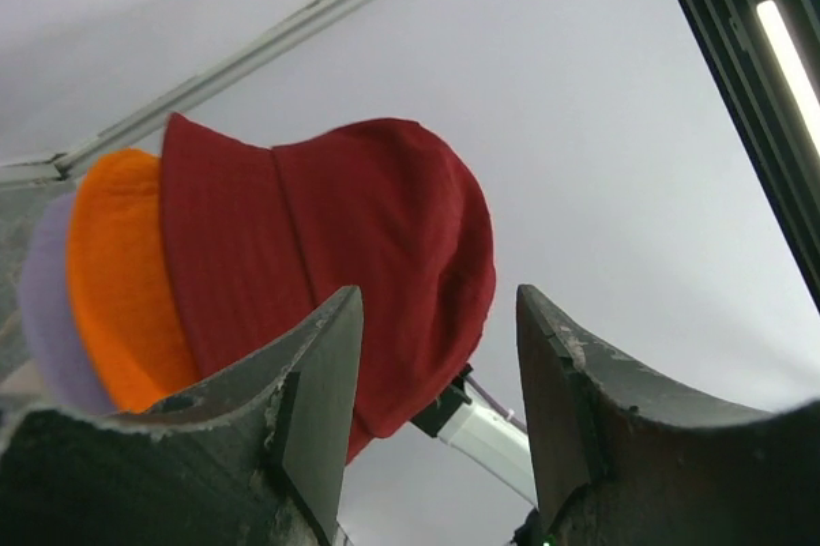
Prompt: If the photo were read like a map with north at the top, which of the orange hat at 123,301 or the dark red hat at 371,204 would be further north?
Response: the dark red hat

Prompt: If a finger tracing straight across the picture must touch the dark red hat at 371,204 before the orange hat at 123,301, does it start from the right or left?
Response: right

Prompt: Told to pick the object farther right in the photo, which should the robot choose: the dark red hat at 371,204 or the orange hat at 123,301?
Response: the dark red hat

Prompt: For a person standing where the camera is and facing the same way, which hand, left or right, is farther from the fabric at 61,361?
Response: right

